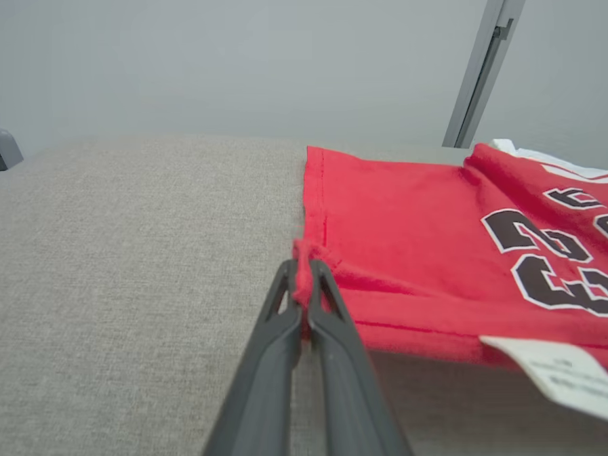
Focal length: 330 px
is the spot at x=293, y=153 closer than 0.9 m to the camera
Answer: yes
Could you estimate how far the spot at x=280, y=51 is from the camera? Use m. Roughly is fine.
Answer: ~0.63 m
